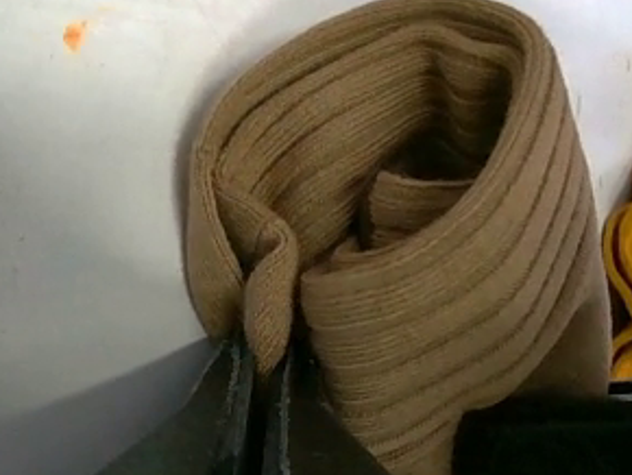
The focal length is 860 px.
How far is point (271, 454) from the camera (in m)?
0.095
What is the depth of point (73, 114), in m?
0.126
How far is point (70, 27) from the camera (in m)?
0.125
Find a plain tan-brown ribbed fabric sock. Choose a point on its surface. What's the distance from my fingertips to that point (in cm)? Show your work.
Where the fingertips would meet: pixel (270, 362), depth ~ 14.9 cm
Plain tan-brown ribbed fabric sock: pixel (391, 195), depth ~ 15.8 cm
Ahead = object depth - fingertip depth = 15.8 - 14.9 = 0.9 cm
Right of the fingertips ~ 2.2 cm
Down from the fingertips ~ -3.0 cm
Total distance = sqrt(ahead**2 + right**2 + down**2) = sqrt(0.9**2 + 2.2**2 + (-3.0)**2) = 3.8 cm
